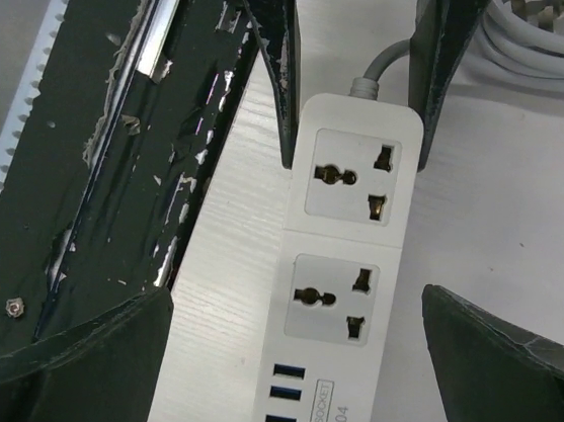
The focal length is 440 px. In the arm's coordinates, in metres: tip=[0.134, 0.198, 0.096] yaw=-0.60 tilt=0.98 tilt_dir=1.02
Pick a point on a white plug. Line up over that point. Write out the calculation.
White plug: at (358, 134)
Spot straight below the gripper: (299, 291)
Gap right in the image: about 0.024 m
Gap up in the image: about 0.060 m
Image right, in the arm's axes = (cos(yaw), sin(yaw)) = (cos(-0.60), sin(-0.60)) = (0.825, -0.565)
Image up, in the arm's axes = (-sin(yaw), cos(yaw)) = (0.565, 0.825)
Move = gap right * image right + gap up * image up = 0.024 * (0.825, -0.565) + 0.060 * (0.565, 0.825) = (0.054, 0.036) m
New position = tip + move = (0.134, 0.198) + (0.054, 0.036) = (0.188, 0.234) m
Length of the move = sqrt(0.054^2 + 0.036^2) = 0.065 m
Lined up before moving (within 0.02 m)? 0.065 >= 0.02, so no
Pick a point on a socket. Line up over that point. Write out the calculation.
Socket: at (328, 316)
Spot straight below the gripper: (299, 291)
Gap right in the image: about 0.012 m
Gap up in the image: about -0.010 m
Image right, in the arm's axes = (cos(yaw), sin(yaw)) = (cos(-0.60), sin(-0.60)) = (0.825, -0.565)
Image up, in the arm's axes = (-sin(yaw), cos(yaw)) = (0.565, 0.825)
Move = gap right * image right + gap up * image up = 0.012 * (0.825, -0.565) + (-0.010) * (0.565, 0.825) = (0.004, -0.015) m
New position = tip + move = (0.134, 0.198) + (0.004, -0.015) = (0.138, 0.183) m
Length of the move = sqrt(0.004^2 + (-0.015)^2) = 0.016 m
Lined up before moving (within 0.02 m)? 0.016 < 0.02, so yes
